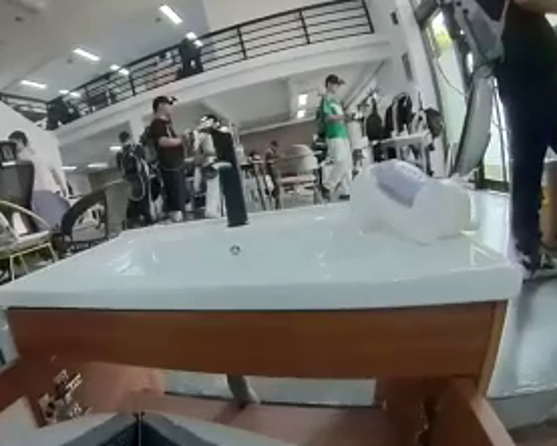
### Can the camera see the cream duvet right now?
no

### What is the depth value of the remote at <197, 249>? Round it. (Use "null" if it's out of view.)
null

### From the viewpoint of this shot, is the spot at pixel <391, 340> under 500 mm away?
yes

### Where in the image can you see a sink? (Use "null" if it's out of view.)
<298, 278>

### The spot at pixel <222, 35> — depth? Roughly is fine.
It's roughly 5953 mm from the lens.

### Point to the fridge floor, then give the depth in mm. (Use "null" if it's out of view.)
null

